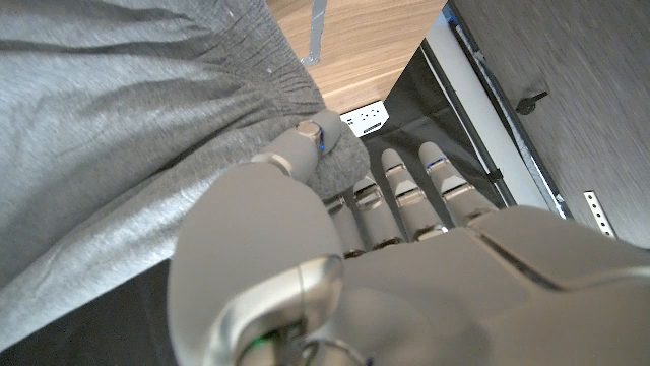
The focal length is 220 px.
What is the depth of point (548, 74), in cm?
115.0
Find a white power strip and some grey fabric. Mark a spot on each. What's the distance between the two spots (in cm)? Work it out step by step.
White power strip: at (367, 118), depth ≈ 53.9 cm
Grey fabric: at (136, 133), depth ≈ 12.8 cm
Offset in the image plane ≈ 24.7 cm
Depth offset = 53.9 − 12.8 = 41.1 cm
Total distance = √(offset in the image plane² + depth offset²) = √(24.7² + 41.1²) = 48.0 cm
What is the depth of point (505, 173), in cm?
131.5
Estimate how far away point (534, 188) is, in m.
1.328
